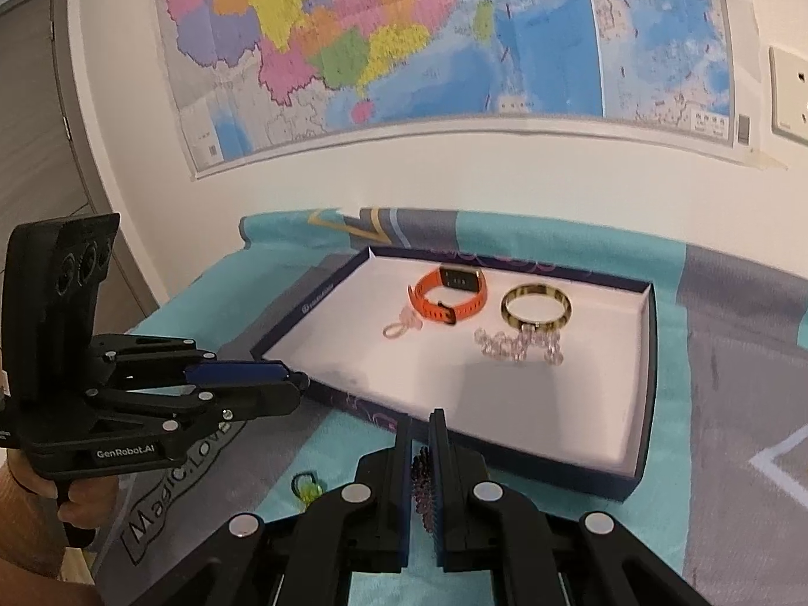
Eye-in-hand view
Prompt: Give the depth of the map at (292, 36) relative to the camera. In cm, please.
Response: 33.3 cm

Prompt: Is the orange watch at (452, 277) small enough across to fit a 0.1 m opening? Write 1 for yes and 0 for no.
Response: 1

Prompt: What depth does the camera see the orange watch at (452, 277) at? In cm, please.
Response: 33.9 cm

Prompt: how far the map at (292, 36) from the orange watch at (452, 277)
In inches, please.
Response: 15.6 in

